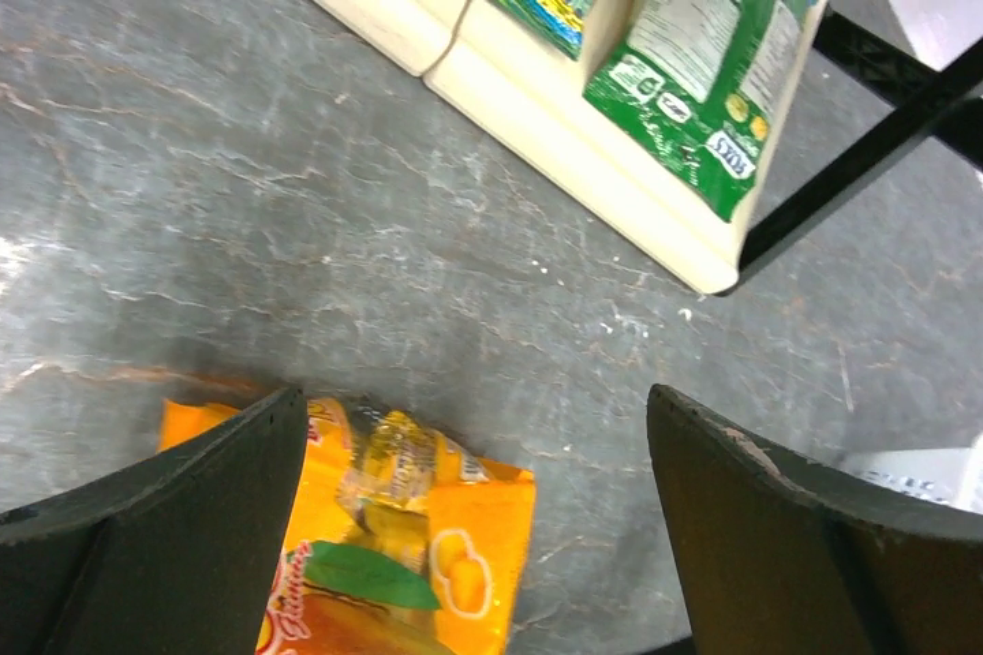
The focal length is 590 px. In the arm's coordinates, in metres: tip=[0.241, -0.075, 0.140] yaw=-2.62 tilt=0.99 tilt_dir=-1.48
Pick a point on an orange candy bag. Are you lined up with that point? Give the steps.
Orange candy bag: pixel (406, 542)
Spot straight below the gripper: (316, 367)
Offset right in the picture ≈ 0.021 m
Offset up in the picture ≈ -0.068 m
Picture right, in the arm's axes = (cos(yaw), sin(yaw)) = (cos(-2.62), sin(-2.62)) = (-0.867, -0.498)
Picture up, in the arm's axes = (-sin(yaw), cos(yaw)) = (0.498, -0.867)
Move = offset right * picture right + offset up * picture up = 0.021 * (-0.867, -0.498) + (-0.068) * (0.498, -0.867) = (-0.052, 0.048) m
New position = tip + move = (0.241, -0.075) + (-0.052, 0.048) = (0.189, -0.027) m
Length of the move = sqrt((-0.052)^2 + 0.048^2) = 0.071 m
Lined up (within 0.02 m)? 0.071 >= 0.02, so no
